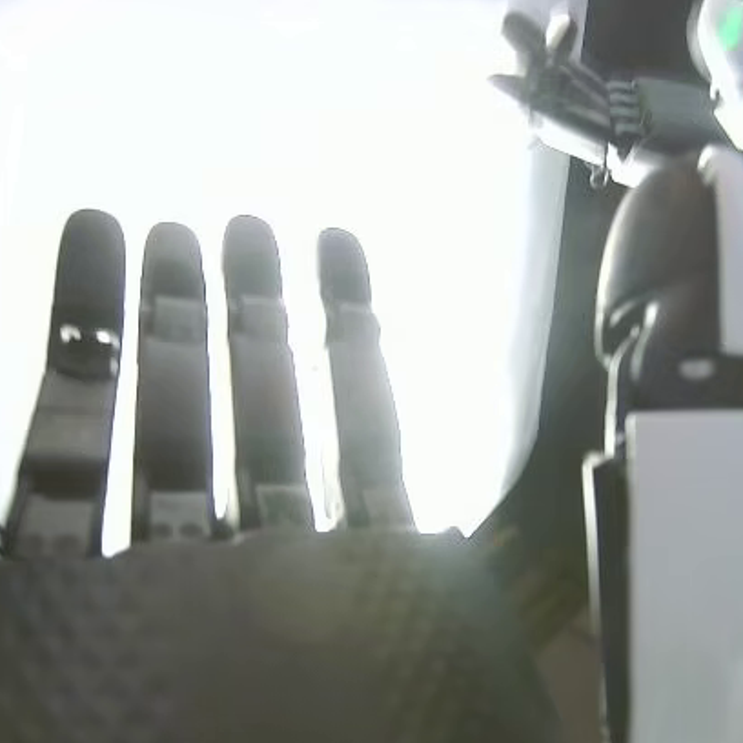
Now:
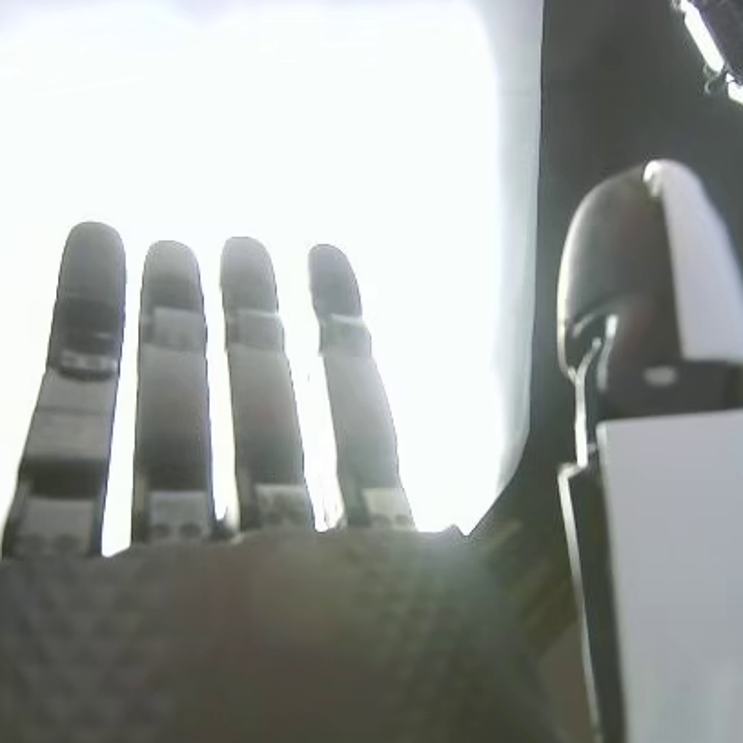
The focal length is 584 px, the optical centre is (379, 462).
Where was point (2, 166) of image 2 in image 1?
[54, 112]
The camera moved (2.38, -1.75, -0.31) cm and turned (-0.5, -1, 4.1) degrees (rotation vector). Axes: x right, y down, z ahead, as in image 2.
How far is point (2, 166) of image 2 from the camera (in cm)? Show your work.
In image 1: (54, 112)
Lens distortion: too large to triangulate
Estimated depth ≈ 31.4 cm
